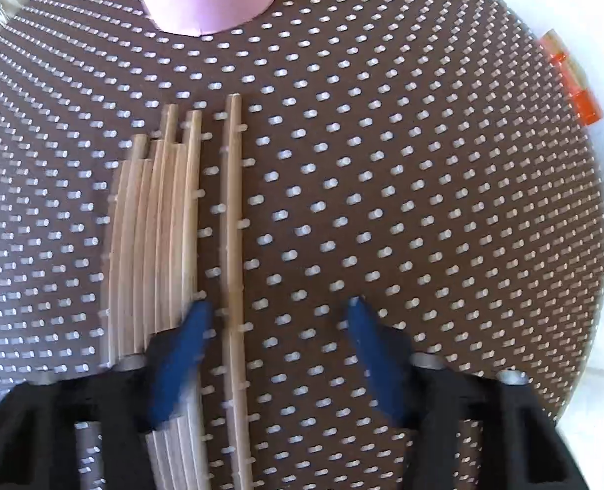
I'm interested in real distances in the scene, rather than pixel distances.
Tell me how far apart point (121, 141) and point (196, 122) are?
0.03 m

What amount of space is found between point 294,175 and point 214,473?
0.13m

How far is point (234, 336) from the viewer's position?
0.347 feet

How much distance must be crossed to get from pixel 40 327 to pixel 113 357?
4.5cm

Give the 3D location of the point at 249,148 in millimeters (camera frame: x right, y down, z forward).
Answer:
(-20, -37, 111)

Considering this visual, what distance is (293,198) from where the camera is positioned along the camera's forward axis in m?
0.11

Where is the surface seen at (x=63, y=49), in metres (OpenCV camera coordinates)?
(-0.131, -0.108, 0.104)

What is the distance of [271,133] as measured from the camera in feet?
0.37

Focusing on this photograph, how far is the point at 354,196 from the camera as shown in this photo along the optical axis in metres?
0.12

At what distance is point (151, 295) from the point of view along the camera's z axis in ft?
0.34

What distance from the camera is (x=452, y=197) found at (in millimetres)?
118

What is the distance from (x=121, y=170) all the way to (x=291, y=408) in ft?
0.38

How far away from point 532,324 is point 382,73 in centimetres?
14.4

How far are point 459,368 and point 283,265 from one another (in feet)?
0.30

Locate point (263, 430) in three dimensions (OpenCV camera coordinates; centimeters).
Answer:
(-1.4, 7.5, 10.6)

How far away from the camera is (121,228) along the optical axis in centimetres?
10.4

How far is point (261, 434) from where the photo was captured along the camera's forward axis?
0.10m

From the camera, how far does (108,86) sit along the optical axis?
10.6 cm
